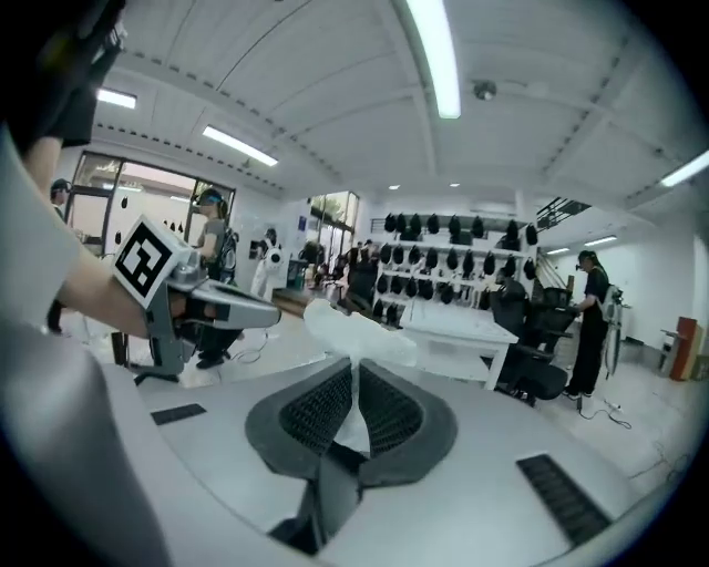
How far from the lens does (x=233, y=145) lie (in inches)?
70.86

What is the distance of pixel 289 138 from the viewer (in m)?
2.113

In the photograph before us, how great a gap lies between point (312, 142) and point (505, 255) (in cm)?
316.1

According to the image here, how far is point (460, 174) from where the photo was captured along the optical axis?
221.0 centimetres

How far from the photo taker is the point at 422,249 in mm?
2112

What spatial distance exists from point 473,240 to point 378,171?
7.166ft

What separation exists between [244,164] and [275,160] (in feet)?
1.855

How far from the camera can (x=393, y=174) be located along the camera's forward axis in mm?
2813

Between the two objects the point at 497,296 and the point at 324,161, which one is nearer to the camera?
the point at 497,296

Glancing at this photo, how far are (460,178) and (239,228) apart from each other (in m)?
4.827

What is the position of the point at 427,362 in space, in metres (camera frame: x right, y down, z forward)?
(0.380, 0.446, 0.811)

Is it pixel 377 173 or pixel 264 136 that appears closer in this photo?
pixel 264 136

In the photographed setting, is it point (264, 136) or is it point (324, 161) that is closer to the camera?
point (264, 136)

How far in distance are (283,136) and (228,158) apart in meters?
1.726

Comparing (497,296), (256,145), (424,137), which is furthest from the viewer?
(256,145)

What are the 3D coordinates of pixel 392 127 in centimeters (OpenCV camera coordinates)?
(48.0, -199.1, 174.7)

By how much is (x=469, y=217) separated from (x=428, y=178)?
1266mm

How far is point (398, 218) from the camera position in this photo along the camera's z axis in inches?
85.94

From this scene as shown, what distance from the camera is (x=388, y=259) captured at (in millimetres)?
2236

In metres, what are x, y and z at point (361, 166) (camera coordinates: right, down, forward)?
(0.106, -2.129, 2.836)

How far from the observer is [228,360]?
4.524 ft

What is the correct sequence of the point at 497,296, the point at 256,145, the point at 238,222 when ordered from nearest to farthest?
the point at 497,296 → the point at 256,145 → the point at 238,222

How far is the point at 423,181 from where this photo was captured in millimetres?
2582
